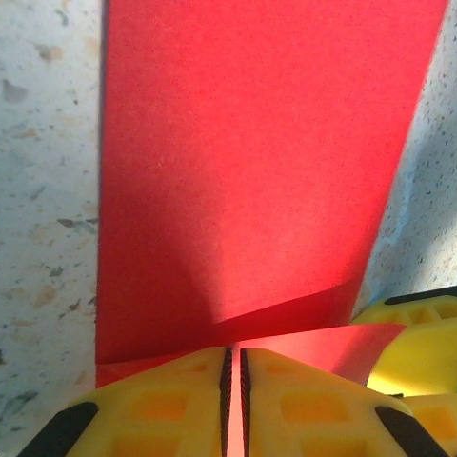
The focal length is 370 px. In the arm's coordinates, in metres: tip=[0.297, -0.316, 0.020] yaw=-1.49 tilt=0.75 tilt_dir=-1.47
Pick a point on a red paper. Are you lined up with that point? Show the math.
Red paper: at (257, 116)
Where the gripper would land if it went straight down: (213, 345)
Offset right in the picture ≈ 0.015 m
Offset up in the picture ≈ 0.058 m
Picture right, in the arm's axes = (cos(yaw), sin(yaw)) = (cos(-1.49), sin(-1.49)) = (0.081, -0.997)
Picture up, in the arm's axes = (-sin(yaw), cos(yaw)) = (0.997, 0.081)
Move = offset right * picture right + offset up * picture up = 0.015 * (0.081, -0.997) + 0.058 * (0.997, 0.081) = (0.059, -0.010) m
Goal = tip + move = (0.297, -0.316) + (0.059, -0.010) = (0.356, -0.326) m
Length of the move = sqrt(0.059^2 + (-0.010)^2) = 0.060 m
Lined up (within 0.02 m)? 0.060 >= 0.02, so no
